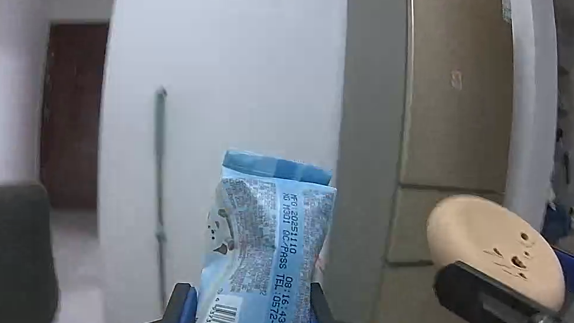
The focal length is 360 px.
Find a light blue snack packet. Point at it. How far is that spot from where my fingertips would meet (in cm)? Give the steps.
Where the fingertips would meet: pixel (246, 293), depth ~ 13.1 cm
Light blue snack packet: pixel (261, 273), depth ~ 11.0 cm
Ahead = object depth - fingertip depth = 11.0 - 13.1 = -2.1 cm
Right of the fingertips ~ 0.5 cm
Down from the fingertips ~ -1.2 cm
Distance = sqrt(ahead**2 + right**2 + down**2) = sqrt((-2.1)**2 + 0.5**2 + (-1.2)**2) = 2.5 cm
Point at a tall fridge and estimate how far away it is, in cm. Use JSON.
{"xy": [442, 131], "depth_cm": 100.2}
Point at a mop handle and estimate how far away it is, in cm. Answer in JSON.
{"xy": [159, 185], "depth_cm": 134.7}
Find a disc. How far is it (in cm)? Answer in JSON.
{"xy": [498, 249], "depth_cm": 13.8}
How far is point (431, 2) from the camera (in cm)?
90.6
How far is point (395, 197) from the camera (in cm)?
104.5
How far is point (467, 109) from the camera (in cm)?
100.4
